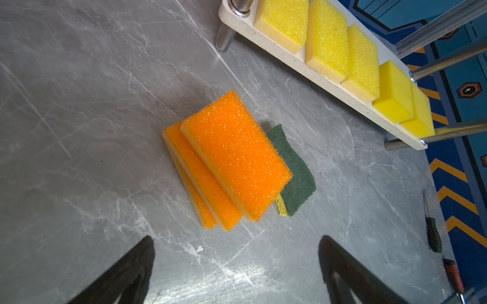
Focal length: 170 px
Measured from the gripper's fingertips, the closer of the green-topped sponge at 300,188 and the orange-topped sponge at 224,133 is the orange-topped sponge.
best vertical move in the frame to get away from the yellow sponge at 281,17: down
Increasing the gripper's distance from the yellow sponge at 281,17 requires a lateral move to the left.
